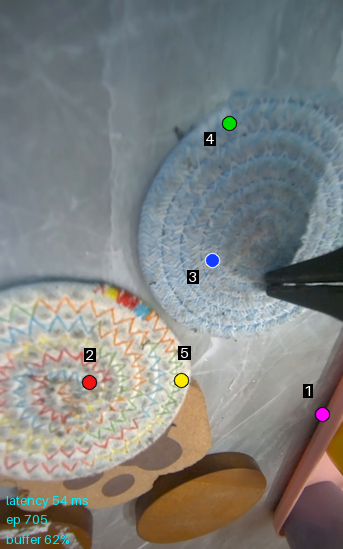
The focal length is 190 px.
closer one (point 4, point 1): point 4
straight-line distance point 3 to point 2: 3 inches
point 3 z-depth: 3 inches
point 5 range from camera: 4 inches
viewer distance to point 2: 4 inches
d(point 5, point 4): 5 inches
